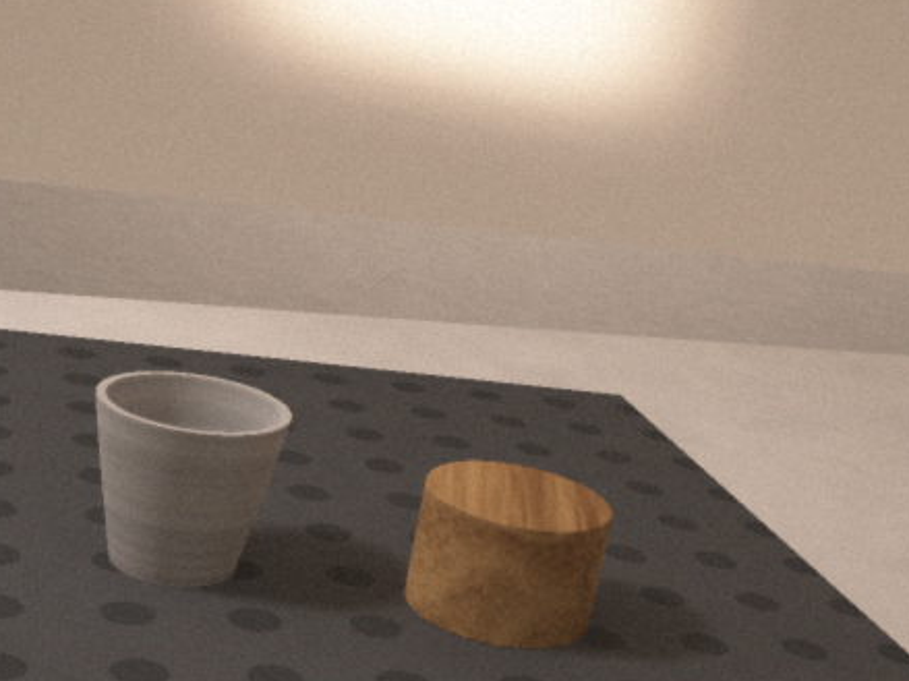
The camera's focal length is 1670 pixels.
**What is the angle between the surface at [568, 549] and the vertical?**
0°

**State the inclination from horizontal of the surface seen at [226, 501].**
79°

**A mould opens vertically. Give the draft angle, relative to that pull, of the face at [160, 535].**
11°

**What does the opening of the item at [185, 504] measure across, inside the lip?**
5 cm

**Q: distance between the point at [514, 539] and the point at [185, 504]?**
9 cm

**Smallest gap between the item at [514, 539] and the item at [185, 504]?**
4 cm

